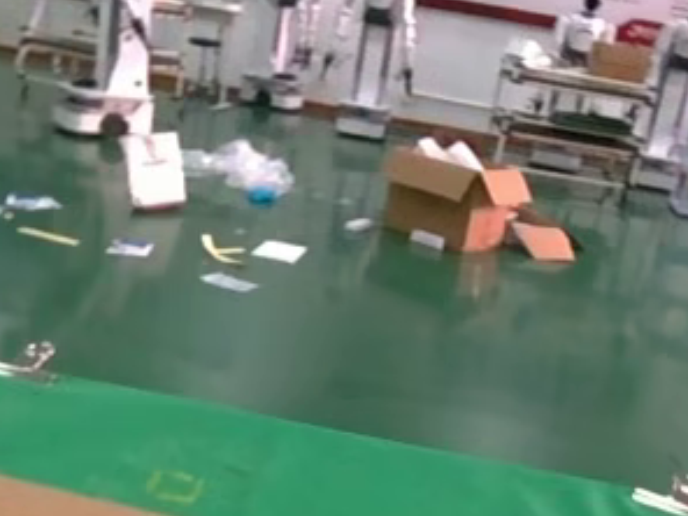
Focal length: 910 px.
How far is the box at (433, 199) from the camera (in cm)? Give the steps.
Actual size ≈ 60.7 cm
Edge pixels: (388, 191), (509, 214)
Size in the image = √((509 − 388)² + (214 − 191)²) = 123 px
Depth = focal length × actual size / size in the image = 910 × 60.7 / 123 = 449.1 cm
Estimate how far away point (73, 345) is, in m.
2.766
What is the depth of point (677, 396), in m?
3.322
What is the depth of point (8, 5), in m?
6.955
